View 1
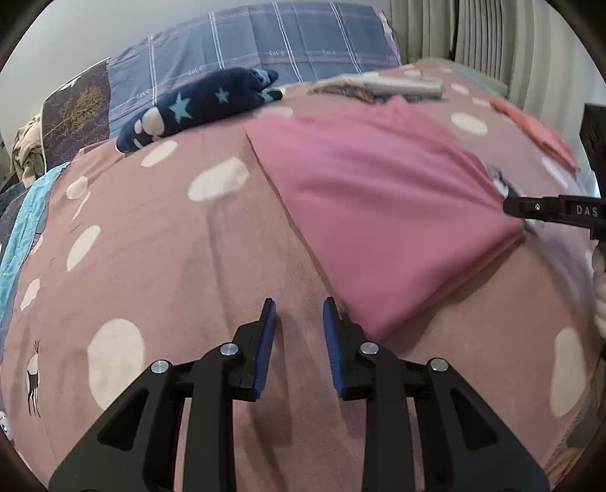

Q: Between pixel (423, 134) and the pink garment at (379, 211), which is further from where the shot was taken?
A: pixel (423, 134)
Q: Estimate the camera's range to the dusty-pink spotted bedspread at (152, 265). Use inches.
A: 6.0 inches
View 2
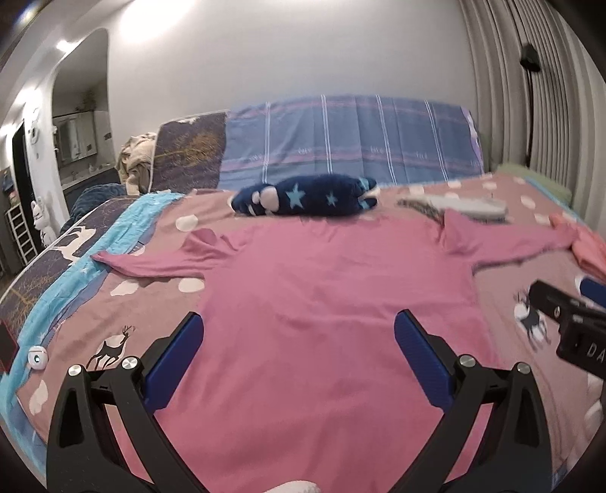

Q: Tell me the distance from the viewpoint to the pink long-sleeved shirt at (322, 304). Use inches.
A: 11.0 inches
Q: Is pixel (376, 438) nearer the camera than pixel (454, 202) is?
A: yes
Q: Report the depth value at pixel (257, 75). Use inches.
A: 43.0 inches
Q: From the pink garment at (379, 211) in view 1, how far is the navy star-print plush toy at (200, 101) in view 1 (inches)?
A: 14.0 inches
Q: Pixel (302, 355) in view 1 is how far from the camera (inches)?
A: 4.2 inches
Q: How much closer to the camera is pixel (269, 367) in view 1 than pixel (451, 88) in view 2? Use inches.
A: 36.7 inches
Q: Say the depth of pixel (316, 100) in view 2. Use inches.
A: 42.6 inches
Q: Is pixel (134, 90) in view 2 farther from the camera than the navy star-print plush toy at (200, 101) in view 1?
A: yes
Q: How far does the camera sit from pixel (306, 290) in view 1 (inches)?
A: 5.1 inches
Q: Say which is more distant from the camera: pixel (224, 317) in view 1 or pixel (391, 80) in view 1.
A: pixel (391, 80) in view 1
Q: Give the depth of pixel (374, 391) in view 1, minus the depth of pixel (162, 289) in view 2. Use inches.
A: -11.4 inches
